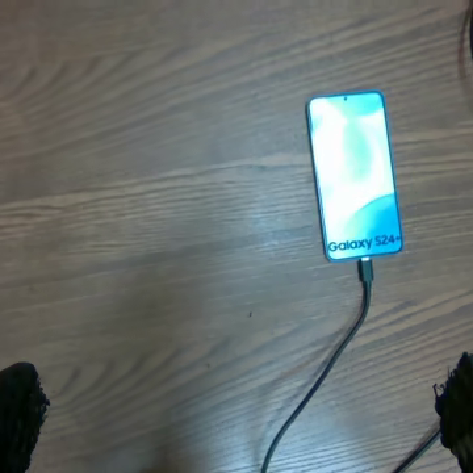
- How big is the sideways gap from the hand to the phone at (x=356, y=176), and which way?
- 10.2 cm right
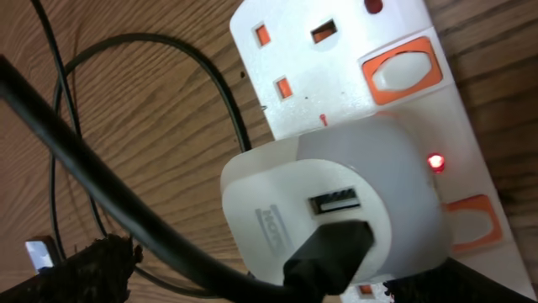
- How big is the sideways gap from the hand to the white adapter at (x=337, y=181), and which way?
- 1.8 cm right
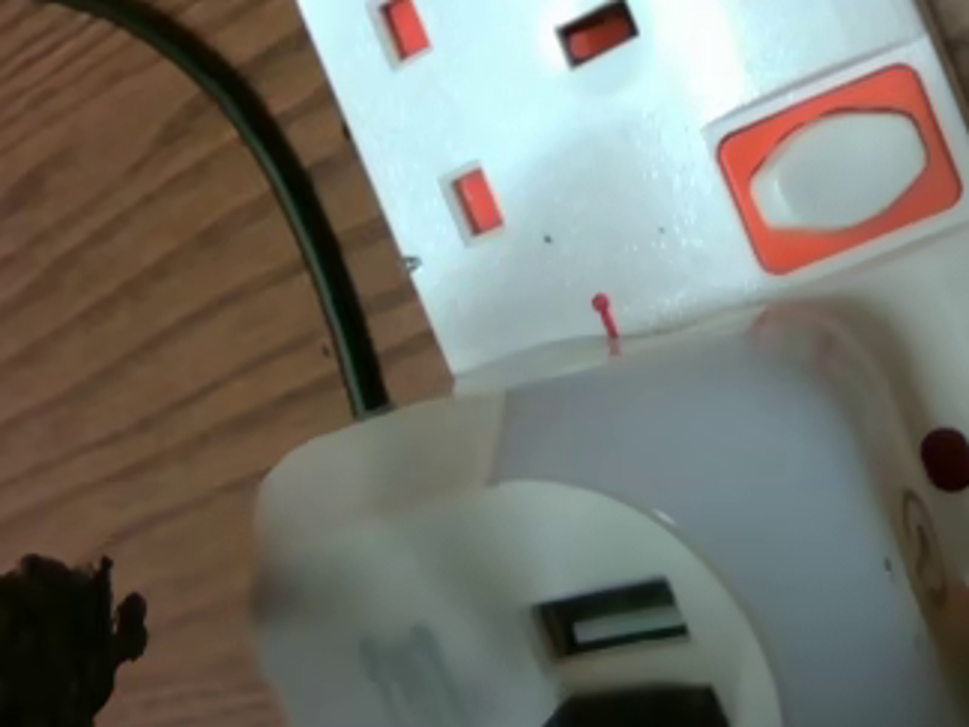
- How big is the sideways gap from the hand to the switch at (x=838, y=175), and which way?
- 2.6 cm right
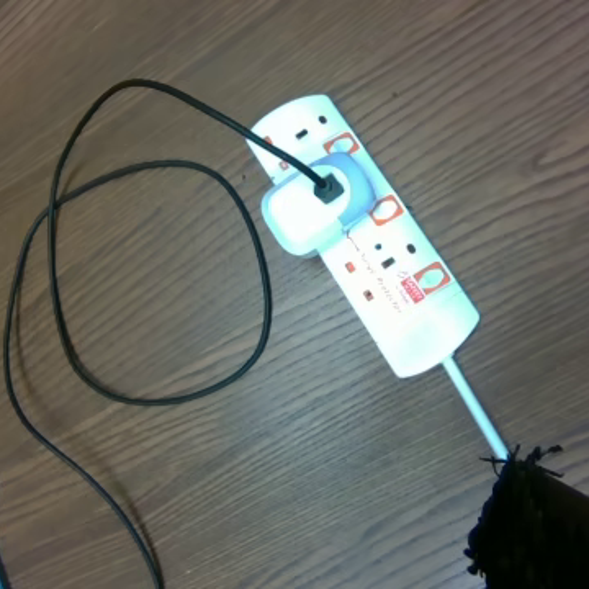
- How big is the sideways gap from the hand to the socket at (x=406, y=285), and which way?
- 10.8 cm right
